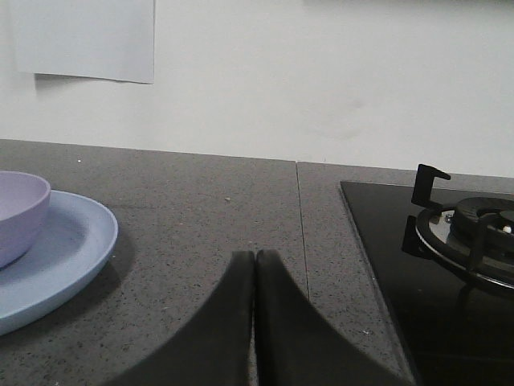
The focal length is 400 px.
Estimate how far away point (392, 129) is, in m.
0.637
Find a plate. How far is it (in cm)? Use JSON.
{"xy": [74, 245], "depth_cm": 34.6}
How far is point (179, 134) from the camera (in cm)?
66.5
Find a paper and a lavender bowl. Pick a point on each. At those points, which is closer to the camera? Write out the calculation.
Paper: pixel (79, 38), depth ≈ 61.3 cm
Lavender bowl: pixel (24, 192), depth ≈ 36.1 cm
Comparison: 36.1 < 61.3
Closer to the camera: lavender bowl
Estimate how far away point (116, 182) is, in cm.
52.5
